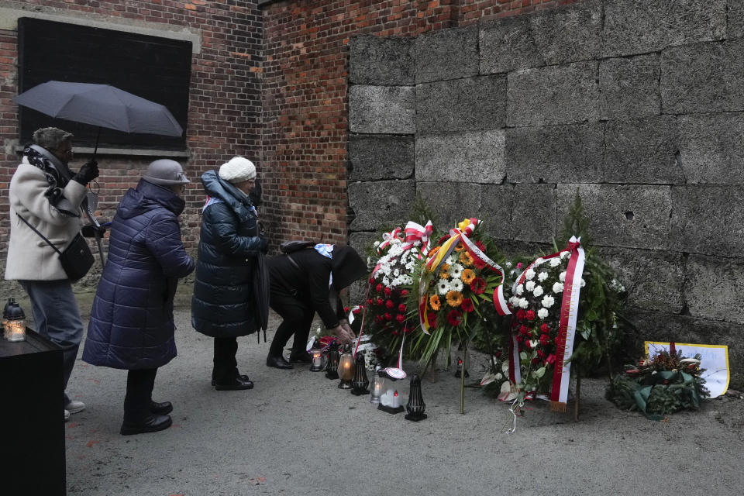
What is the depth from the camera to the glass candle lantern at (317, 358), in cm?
645.7
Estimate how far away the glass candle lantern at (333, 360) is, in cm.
622.3
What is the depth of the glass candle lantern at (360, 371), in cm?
580.5
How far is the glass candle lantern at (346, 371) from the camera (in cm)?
587.1
